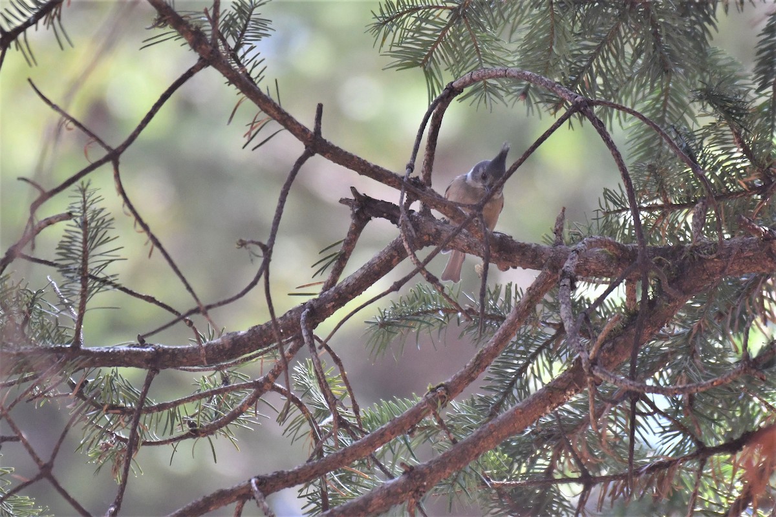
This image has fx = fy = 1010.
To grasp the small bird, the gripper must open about 4.9 centimetres.
